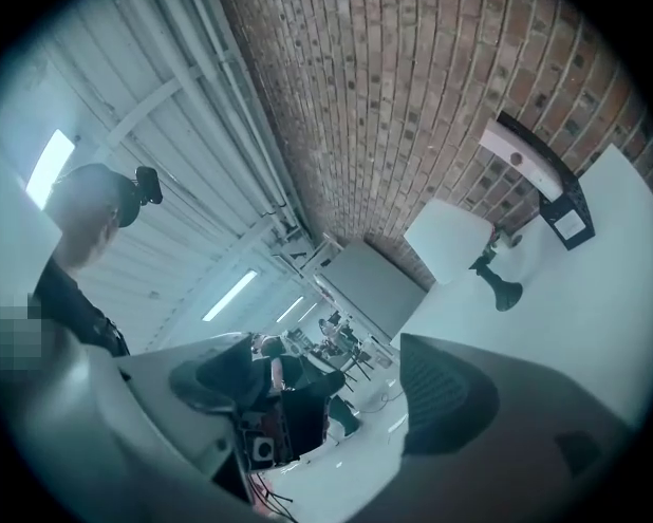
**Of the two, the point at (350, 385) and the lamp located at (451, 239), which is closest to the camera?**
Between the lamp located at (451, 239) and the point at (350, 385), the nearer to the camera turns out to be the lamp located at (451, 239).

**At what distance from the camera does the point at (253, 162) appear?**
The camera is separated from the point at (253, 162) by 1.25 metres.

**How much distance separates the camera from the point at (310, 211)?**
The range from the camera to the point at (310, 211) is 2.08 metres.

